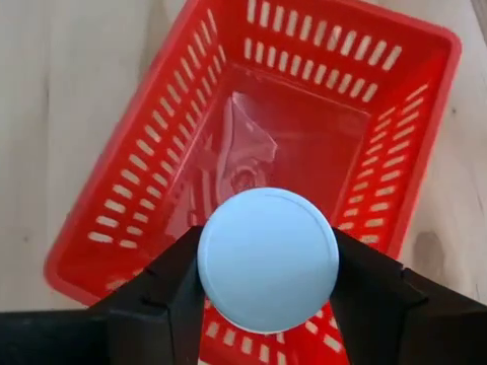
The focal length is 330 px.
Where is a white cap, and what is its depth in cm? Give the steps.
Pixel: (267, 259)
Edge pixels: (217, 209), (317, 309)
Size in the image = sqrt((317 - 217)^2 + (309 - 209)^2) = 141 px
Physical size: about 3.5 cm
Distance = focal length * physical size / size in the image = 330 * 3.5 / 141 = 8.2 cm
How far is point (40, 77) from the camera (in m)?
0.198
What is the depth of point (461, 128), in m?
0.183
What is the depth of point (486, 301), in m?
0.161
